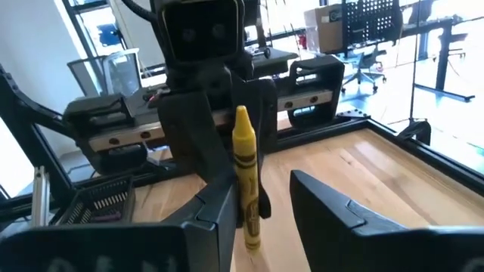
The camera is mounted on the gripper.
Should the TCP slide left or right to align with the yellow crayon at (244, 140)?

left

